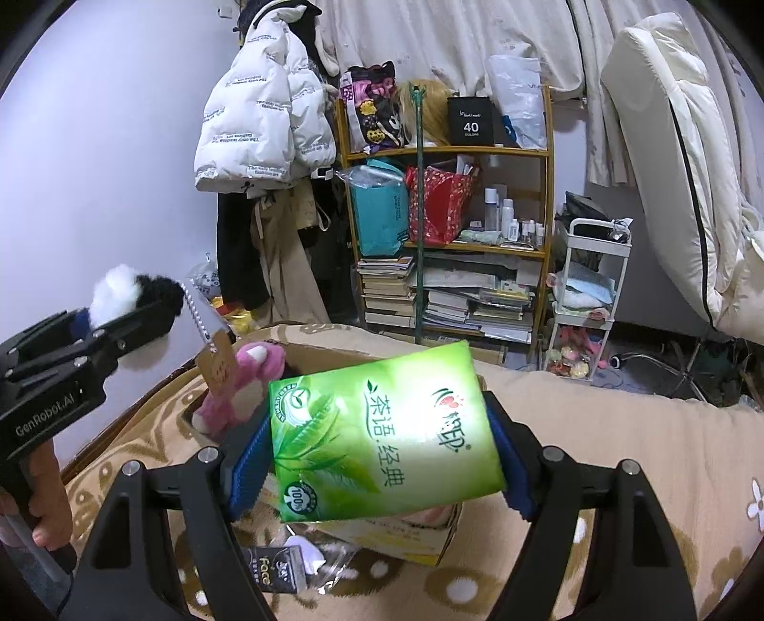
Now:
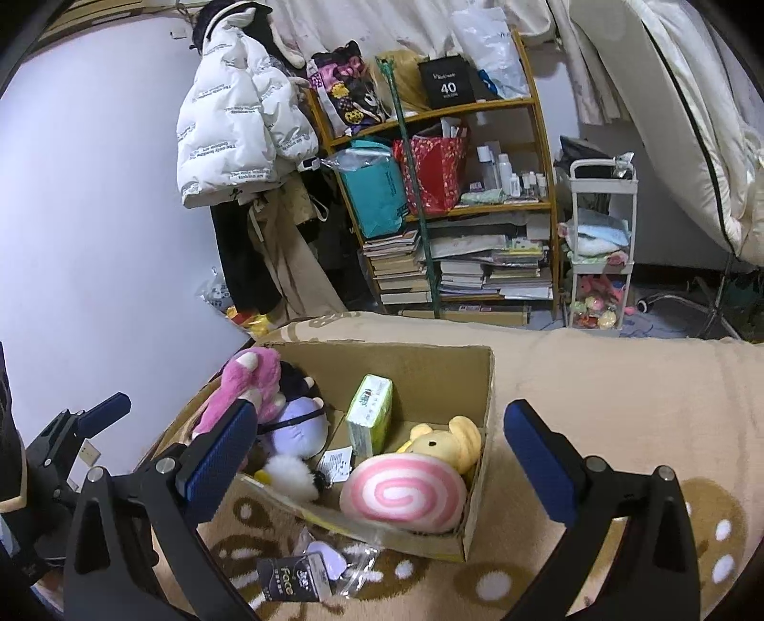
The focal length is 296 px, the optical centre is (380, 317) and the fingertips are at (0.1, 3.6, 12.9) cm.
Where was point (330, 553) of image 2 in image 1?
[308, 548]
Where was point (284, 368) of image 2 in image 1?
[285, 367]
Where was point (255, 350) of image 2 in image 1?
[265, 345]
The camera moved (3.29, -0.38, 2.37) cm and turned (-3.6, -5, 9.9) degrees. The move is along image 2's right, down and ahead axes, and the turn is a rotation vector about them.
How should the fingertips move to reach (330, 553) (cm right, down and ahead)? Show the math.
In image 1: (308, 548)
Lens distortion: too large to triangulate
Depth by eye: about 19.3 cm
Right of the camera: about -4.4 cm
Down from the camera: about 20.5 cm
From the fingertips = (right, down, depth) - fingertips = (-4.4, 20.5, 19.3) - (0.1, 3.6, 12.9) = (-4.5, 16.9, 6.4) cm
Is that point where the fingertips would close? no
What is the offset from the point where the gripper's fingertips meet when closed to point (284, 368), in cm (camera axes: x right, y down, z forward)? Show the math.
In image 1: (285, 367)
Lens distortion: small
Without the rotation = (285, 367) rotated by (3.6, 5, -9.9) degrees = (321, 360)
Shift in x = 321 - 284 = 37 px
Pixels from centre = 321 - 380 = -59 px
Depth = (focal length * move right - pixels from centre * move ahead) / shift = (296 * 3.29 - (-59) * 2.37) / 37 = (973.84 - (-139.83)) / 37 = 1113.67 / 37 = 30.1 cm
Right of the camera: about -10.3 cm
Down from the camera: about 5.5 cm
From the fingertips = (right, down, depth) - fingertips = (-10.3, 5.5, 30.1) - (0.1, 3.6, 12.9) = (-10.4, 1.9, 17.2) cm
Is that point where the fingertips would close? no
